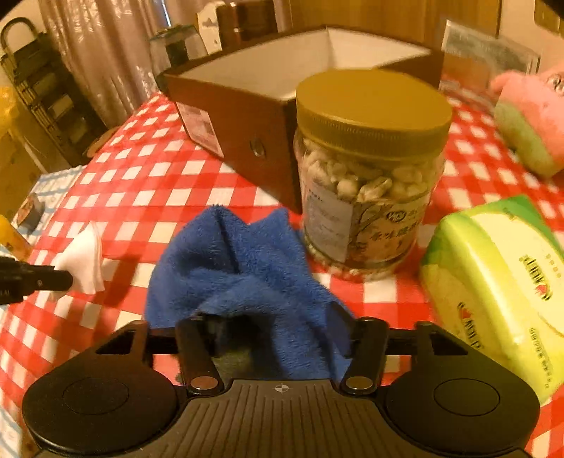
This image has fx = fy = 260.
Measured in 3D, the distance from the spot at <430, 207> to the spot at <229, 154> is twenty-two centimetres.
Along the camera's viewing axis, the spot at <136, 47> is one hundred ten centimetres out.
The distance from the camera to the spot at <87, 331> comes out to twenty centimetres.
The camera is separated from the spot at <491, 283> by eleven centimetres.
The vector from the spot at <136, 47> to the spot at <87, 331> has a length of one hundred seventy-three centimetres.
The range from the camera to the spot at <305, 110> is twelve centimetres.
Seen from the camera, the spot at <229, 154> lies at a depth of twenty-eight centimetres.
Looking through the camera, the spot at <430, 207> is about twenty-four centimetres away.
